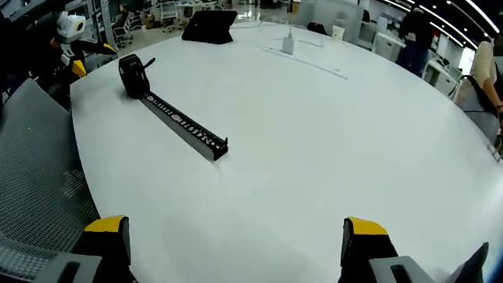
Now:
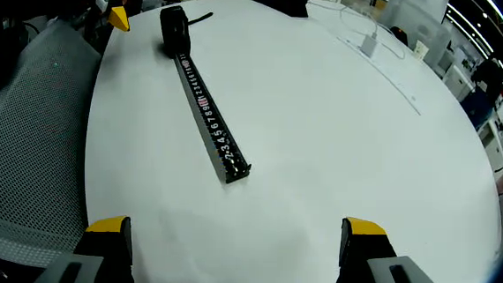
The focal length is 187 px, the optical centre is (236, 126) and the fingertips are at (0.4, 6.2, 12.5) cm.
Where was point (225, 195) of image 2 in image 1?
[216, 168]
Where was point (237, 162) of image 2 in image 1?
[217, 142]
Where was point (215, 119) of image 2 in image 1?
[189, 124]
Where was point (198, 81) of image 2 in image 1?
[166, 106]
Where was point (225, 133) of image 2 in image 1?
[200, 130]
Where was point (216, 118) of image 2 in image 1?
[190, 123]
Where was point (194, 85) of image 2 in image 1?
[164, 110]
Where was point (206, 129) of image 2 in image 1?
[187, 132]
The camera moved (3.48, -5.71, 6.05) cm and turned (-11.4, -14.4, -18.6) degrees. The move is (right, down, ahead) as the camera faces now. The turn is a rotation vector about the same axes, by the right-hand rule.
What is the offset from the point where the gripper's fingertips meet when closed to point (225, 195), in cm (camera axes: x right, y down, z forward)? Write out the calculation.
Match in image 1: (216, 168)
Lens distortion: small
With the camera's turn undone = (216, 168) rotated by (11.4, 14.4, 18.6) degrees = (256, 130)
Shift in y = 130 - 195 = -65 px
Pixels from centre = 130 - 126 = 4 px
Depth = (focal length * move down - pixels from centre * move ahead) / shift = (187 * (-5.71) - 4 * 6.05) / (-65) = (-1067.77 - 24.2) / (-65) = -1091.97 / (-65) = 16.8 cm
Right of the camera: about -1.0 cm
Down from the camera: about 6.4 cm
From the fingertips = (right, down, depth) - fingertips = (-1.0, 6.4, 16.8) - (0.4, 6.2, 12.5) = (-1.4, 0.2, 4.3) cm
Would the fingertips close on that exact spot? no
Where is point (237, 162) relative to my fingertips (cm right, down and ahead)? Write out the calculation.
Match in image 1: (217, 142)
Lens distortion: small
With the camera's turn undone = (217, 142) rotated by (11.4, 14.4, 18.6) degrees = (266, 106)
Shift in y = 106 - 162 = -56 px
Pixels from centre = 106 - 126 = -20 px
Depth = (focal length * move down - pixels from centre * move ahead) / shift = (187 * (-5.71) - (-20) * 6.05) / (-56) = (-1067.77 - (-121)) / (-56) = -946.77 / (-56) = 16.9 cm
Right of the camera = (x - centre x) * depth / focal length = (237 - 236) * 16.9 / 187 = 0.1 cm
Down from the camera = (y - centre y) * depth / focal length = (162 - 126) * 16.9 / 187 = 3.3 cm
From the fingertips = (right, down, depth) - fingertips = (0.1, 3.3, 16.9) - (0.4, 6.2, 12.5) = (-0.3, -2.9, 4.4) cm
Would the fingertips close on that exact spot? no
